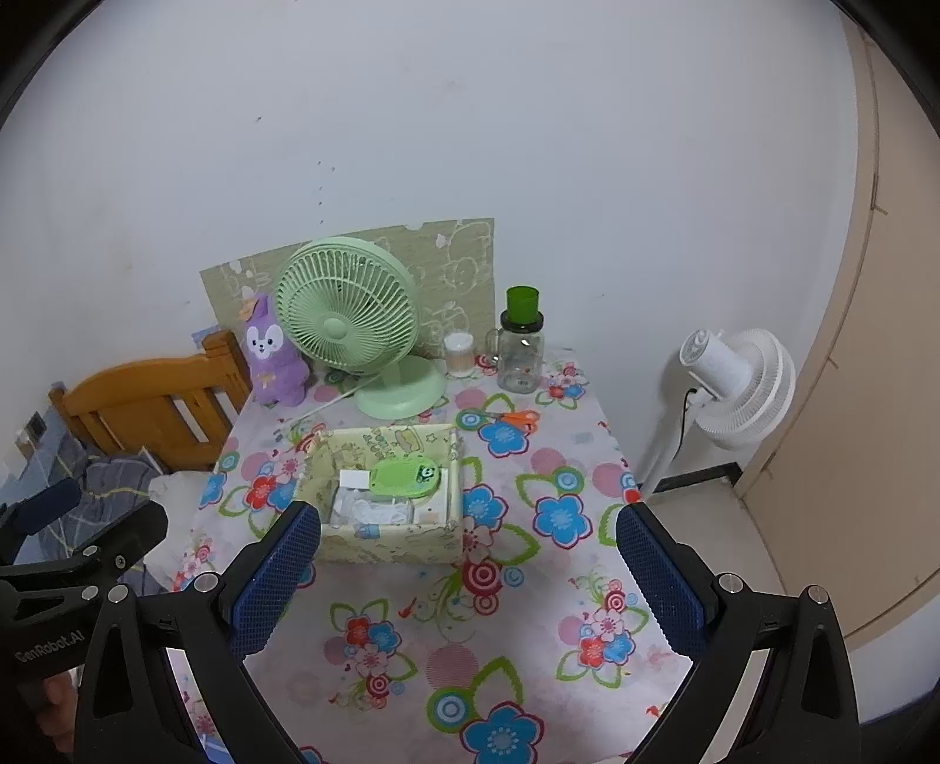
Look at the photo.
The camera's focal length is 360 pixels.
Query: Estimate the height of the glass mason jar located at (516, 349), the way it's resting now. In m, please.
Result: about 0.135 m
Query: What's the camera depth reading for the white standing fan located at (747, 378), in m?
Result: about 0.609 m
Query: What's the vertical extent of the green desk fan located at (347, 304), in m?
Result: about 0.315 m
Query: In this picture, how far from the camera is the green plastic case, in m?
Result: about 0.461 m
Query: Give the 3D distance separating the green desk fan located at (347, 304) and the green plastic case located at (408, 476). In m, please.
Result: about 0.236 m
